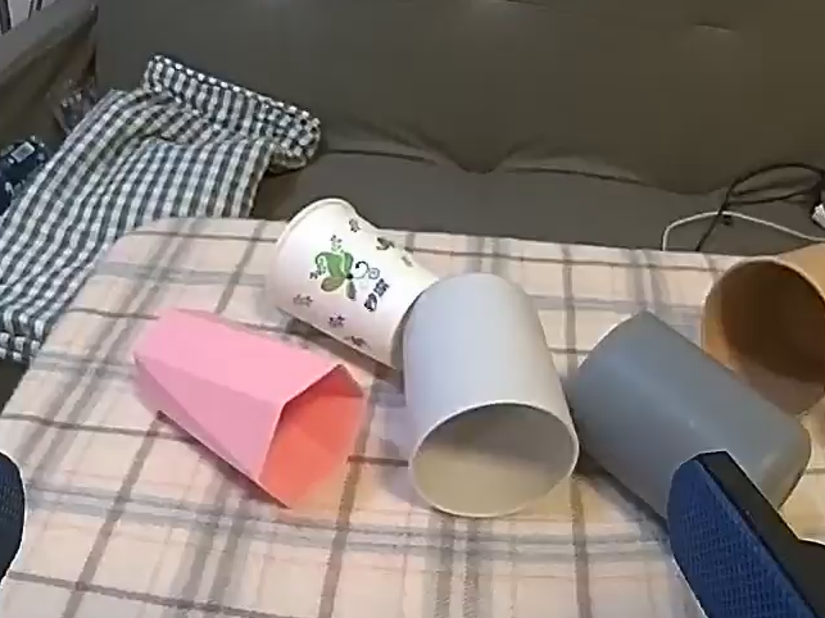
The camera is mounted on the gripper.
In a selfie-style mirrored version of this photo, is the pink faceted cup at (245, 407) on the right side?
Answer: Yes.
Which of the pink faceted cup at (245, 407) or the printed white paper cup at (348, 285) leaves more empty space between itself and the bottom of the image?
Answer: The printed white paper cup.
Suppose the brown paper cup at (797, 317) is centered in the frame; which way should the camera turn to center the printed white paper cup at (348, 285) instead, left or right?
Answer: Left.
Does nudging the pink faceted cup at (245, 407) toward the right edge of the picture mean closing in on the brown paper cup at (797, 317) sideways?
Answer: Yes.
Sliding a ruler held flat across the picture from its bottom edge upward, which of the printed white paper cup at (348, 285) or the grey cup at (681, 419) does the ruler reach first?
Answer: The grey cup.
